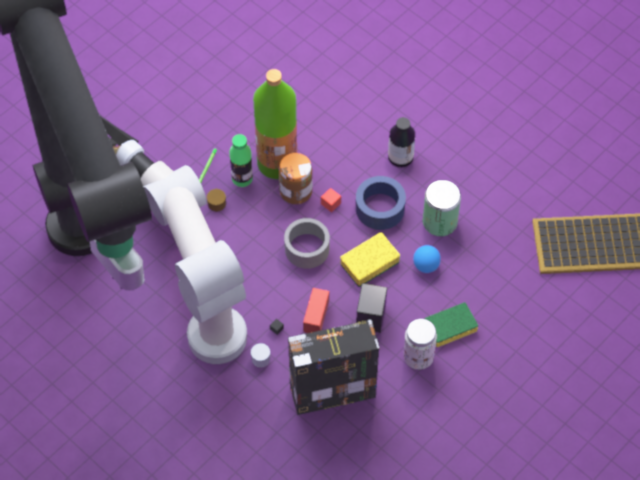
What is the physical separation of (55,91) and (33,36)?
10.0 cm

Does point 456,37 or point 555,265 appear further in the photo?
point 456,37

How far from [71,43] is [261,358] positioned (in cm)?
93.1

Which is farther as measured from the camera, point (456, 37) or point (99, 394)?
point (456, 37)

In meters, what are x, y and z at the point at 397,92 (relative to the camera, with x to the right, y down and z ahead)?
(0.172, -0.328, 3.603)

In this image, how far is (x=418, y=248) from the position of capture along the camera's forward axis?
10.979ft

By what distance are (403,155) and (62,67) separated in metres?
0.968

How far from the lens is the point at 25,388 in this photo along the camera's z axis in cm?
322.5

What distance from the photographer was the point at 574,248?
337.3 centimetres

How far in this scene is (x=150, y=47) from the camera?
366.9 cm

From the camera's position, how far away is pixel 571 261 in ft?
11.017

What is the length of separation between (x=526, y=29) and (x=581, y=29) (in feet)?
0.412

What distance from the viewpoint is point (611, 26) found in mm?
3700

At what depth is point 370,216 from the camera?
3380 millimetres

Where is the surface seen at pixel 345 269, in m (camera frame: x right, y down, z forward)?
(0.053, 0.061, 3.357)

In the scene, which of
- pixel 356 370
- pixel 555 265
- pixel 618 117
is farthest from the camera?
pixel 618 117

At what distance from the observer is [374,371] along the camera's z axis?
10.205 ft
